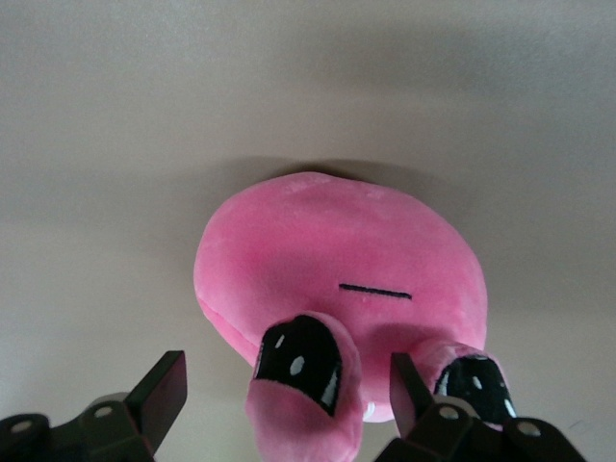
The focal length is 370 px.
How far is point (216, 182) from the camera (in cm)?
28.3
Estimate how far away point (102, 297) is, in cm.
33.7
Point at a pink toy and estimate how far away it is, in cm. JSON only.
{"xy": [325, 273], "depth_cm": 18.2}
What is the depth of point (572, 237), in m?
0.308
